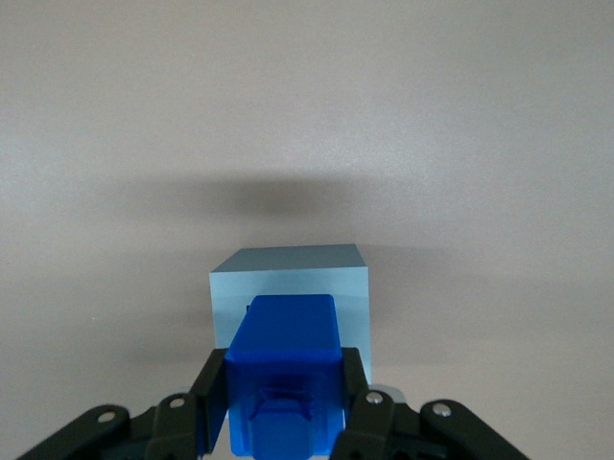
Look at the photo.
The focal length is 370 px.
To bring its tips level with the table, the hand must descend 13.5 centimetres.
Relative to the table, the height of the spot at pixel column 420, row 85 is 0.0 centimetres.
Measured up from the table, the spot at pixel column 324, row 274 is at 7.5 centimetres.
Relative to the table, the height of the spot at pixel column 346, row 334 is 7.6 centimetres.
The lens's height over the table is 28.2 centimetres.
